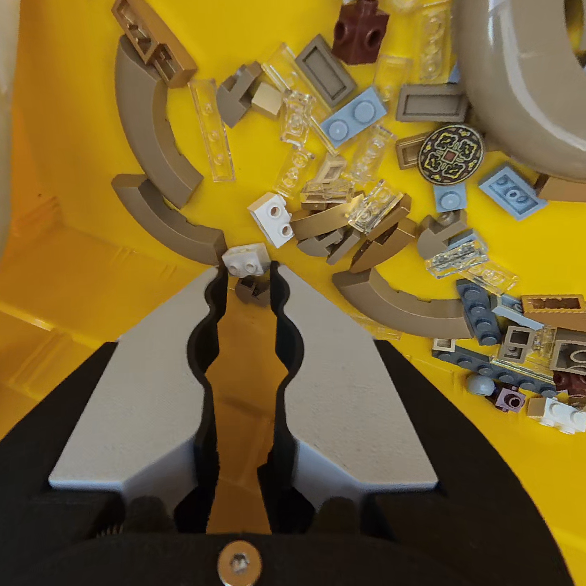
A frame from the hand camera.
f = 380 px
Input: how far away is the spot at pixel column 18, row 474 from the camera in this shot
[millimetres]
Output: 60 millimeters
Input: distance camera the spot at pixel column 97, row 490
[millimetres]
Output: 59 millimeters
Input: Tell which is farther away: the spot at pixel column 169, row 112 or the spot at pixel column 513, row 109.
Output: the spot at pixel column 169, row 112
Input: whether the spot at pixel column 25, row 335 is farther from the viewer than the spot at pixel column 104, row 486
Write 1 for yes and 0 for no.
Output: 1
Input: How far away does the spot at pixel column 364, row 456 sit from the point where this was shot? [millimetres]
Output: 69 millimeters
